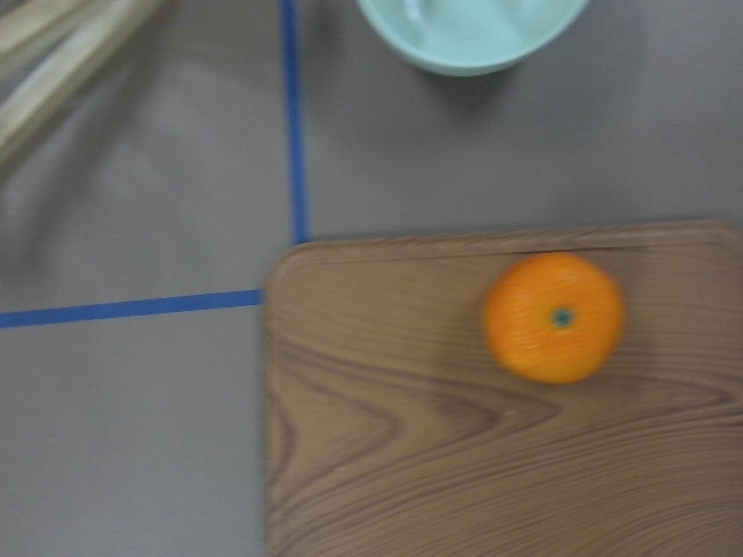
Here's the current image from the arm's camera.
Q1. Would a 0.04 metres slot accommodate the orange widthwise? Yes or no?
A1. no

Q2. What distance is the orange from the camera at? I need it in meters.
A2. The depth is 0.257 metres.

